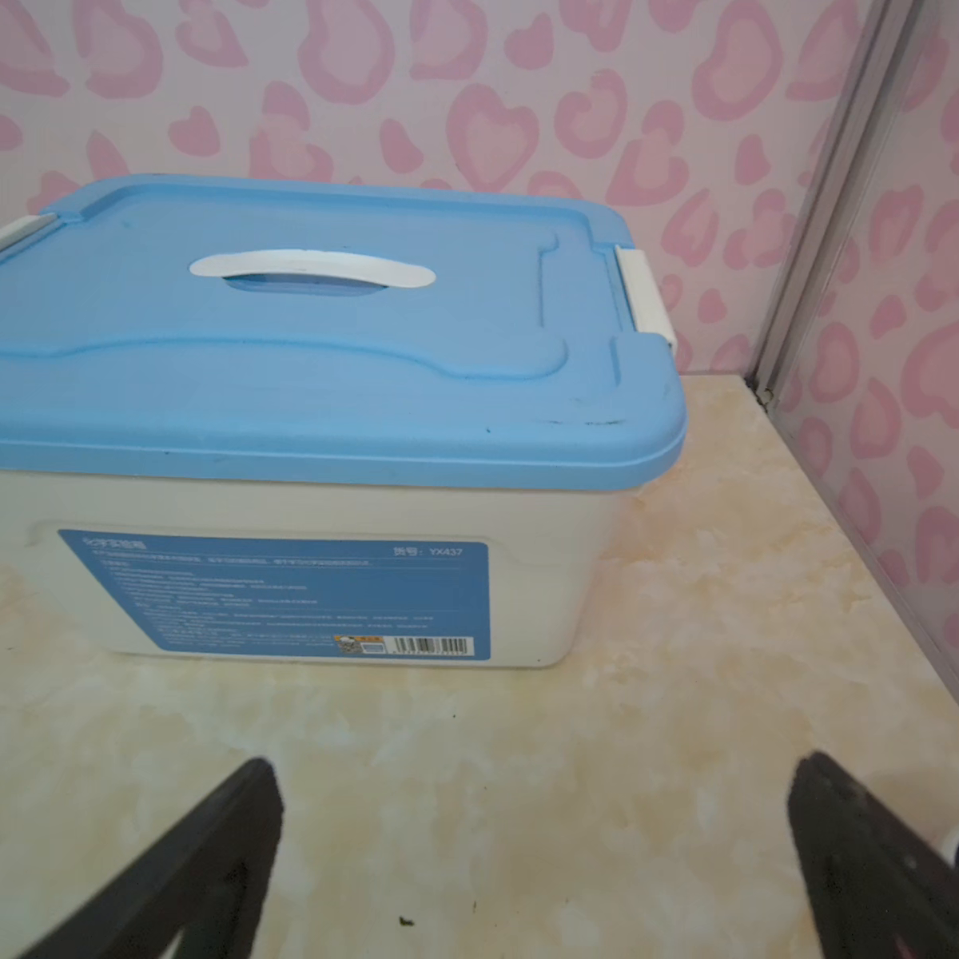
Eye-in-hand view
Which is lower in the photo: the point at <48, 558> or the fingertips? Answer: the fingertips
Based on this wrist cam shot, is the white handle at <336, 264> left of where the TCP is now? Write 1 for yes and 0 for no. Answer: 1
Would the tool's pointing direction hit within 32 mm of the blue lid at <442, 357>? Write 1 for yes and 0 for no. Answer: 0
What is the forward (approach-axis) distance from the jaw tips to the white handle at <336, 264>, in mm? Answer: ~222 mm
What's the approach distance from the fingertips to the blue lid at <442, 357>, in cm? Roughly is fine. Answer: ~15 cm
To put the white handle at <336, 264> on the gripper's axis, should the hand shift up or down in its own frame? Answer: up
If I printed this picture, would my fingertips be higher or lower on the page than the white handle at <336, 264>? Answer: lower
